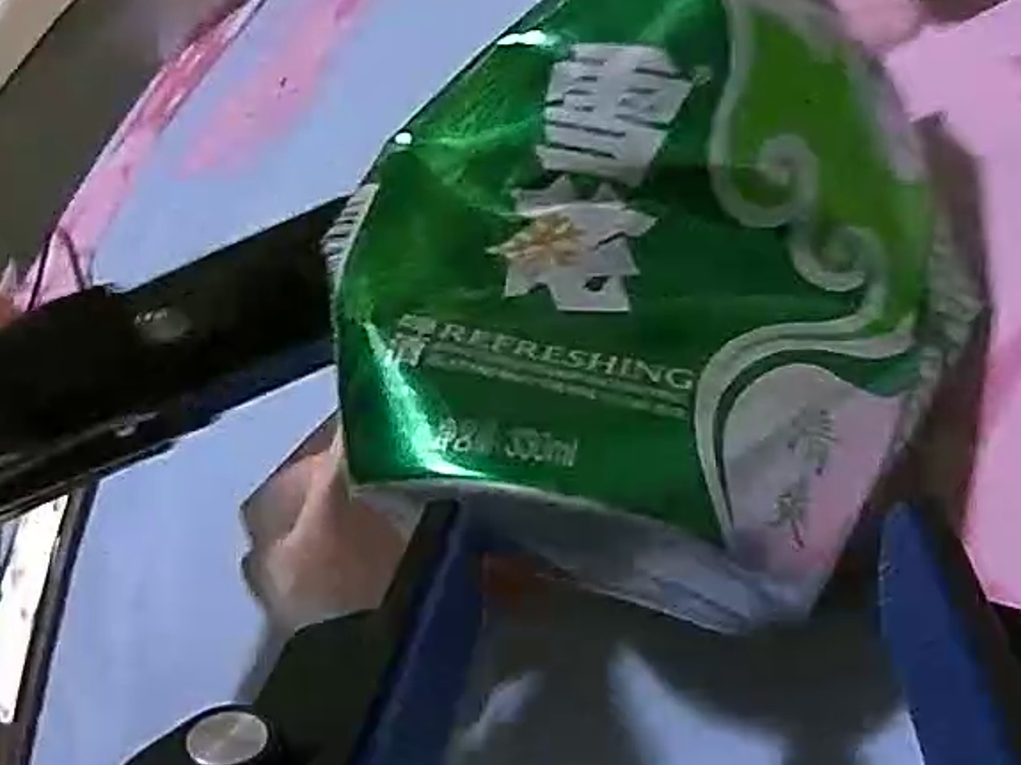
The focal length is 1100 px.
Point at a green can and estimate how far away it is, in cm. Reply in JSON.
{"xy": [659, 300], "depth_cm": 13.0}
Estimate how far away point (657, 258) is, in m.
0.131
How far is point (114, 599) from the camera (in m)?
0.331
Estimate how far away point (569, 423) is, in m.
0.123
